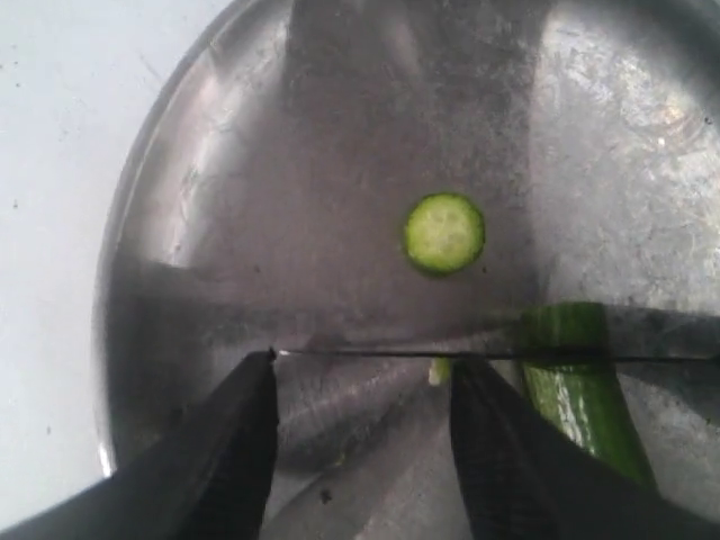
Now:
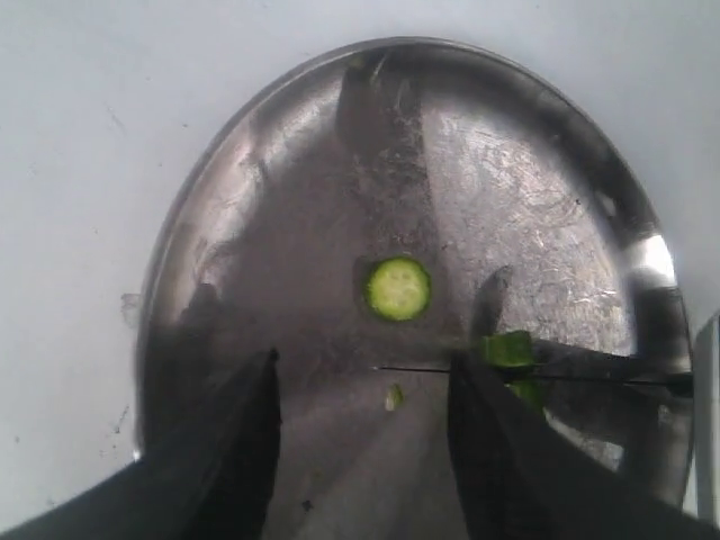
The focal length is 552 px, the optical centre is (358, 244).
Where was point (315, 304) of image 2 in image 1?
[335, 252]
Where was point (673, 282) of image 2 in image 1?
out of view
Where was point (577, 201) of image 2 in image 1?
[707, 120]
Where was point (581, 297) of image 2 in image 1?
[710, 247]
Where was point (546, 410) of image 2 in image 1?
[656, 395]
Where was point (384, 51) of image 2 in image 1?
out of view
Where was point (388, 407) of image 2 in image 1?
[432, 381]
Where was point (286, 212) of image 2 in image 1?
[298, 138]
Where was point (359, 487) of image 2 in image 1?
[391, 482]
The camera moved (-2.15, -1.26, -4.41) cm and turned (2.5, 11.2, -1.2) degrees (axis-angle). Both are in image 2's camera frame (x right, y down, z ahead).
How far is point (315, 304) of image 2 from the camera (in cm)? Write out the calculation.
Same point in image 1: (335, 252)
Lens distortion: small
Without the rotation = (335, 252) rotated by (-2.5, -11.2, 1.2) degrees = (224, 275)
Disparity in x = 224 - 315 = -91 px
Pixels from centre = 224 - 358 = -134 px
Depth = (focal length * move right - pixels from centre * move ahead) / disparity = (552 * (-2.15) - (-134) * (-4.41)) / (-91) = (-1186.8 - 590.94) / (-91) = -1777.74 / (-91) = 19.5 cm
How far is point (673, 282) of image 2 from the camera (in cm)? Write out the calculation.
Same point in image 1: out of view, so can't triangulate
Depth: about 27.4 cm
